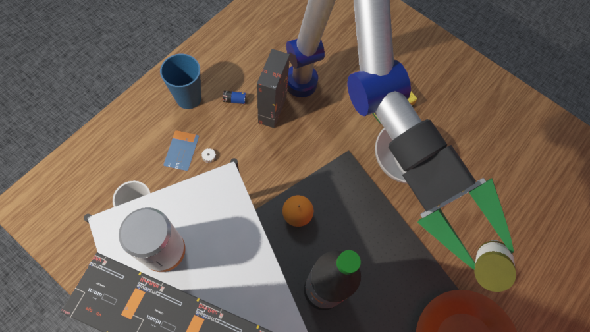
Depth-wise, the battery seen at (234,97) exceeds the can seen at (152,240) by 43.2 cm.
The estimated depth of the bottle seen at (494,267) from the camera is 50.7 cm.
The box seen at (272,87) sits 86.0 cm from the camera.
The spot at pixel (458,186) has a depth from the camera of 54.5 cm.
